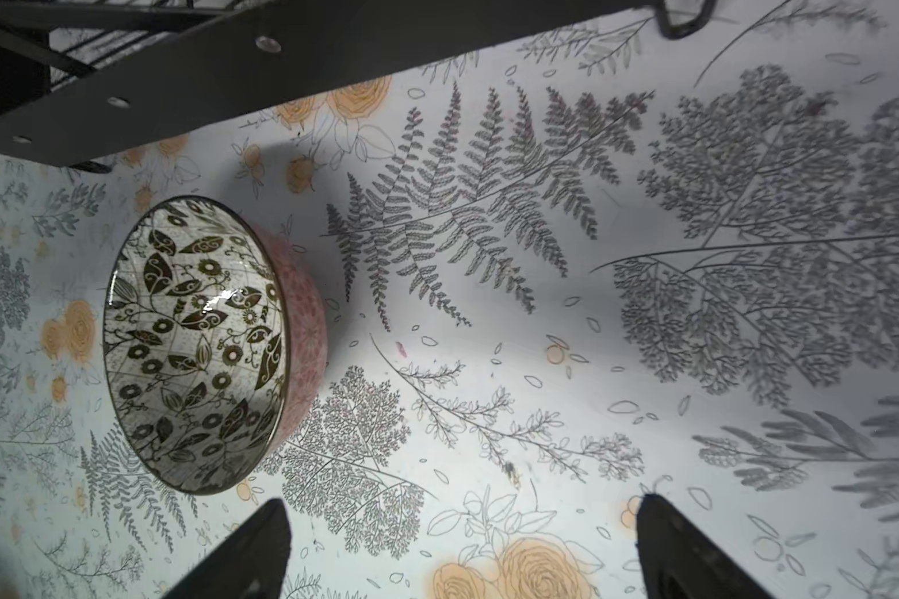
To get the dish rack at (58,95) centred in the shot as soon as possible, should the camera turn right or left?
left
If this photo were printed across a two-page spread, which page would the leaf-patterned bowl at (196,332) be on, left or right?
left
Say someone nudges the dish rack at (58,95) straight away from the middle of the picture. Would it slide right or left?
left
